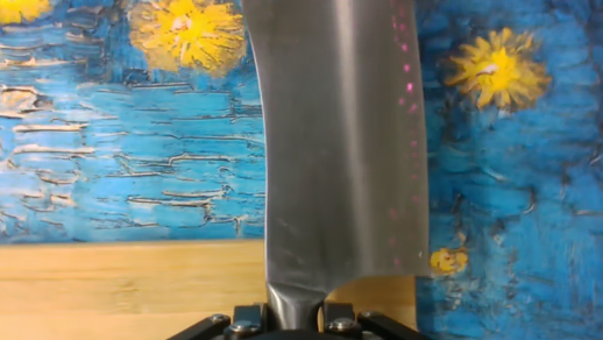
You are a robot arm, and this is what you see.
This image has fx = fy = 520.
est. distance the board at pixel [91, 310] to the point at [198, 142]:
0.111 meters
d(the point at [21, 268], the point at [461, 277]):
0.254 meters
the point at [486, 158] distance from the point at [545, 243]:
0.063 meters
